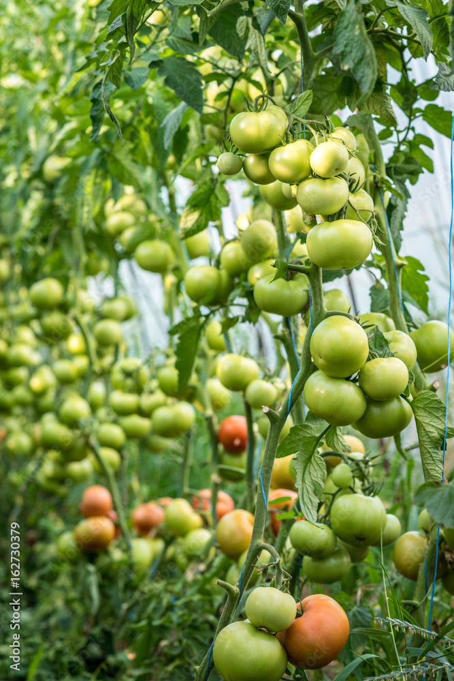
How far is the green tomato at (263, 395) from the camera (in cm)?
197.1
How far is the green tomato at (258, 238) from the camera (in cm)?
188.9
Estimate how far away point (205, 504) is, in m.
2.47
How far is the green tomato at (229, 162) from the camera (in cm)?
163.6
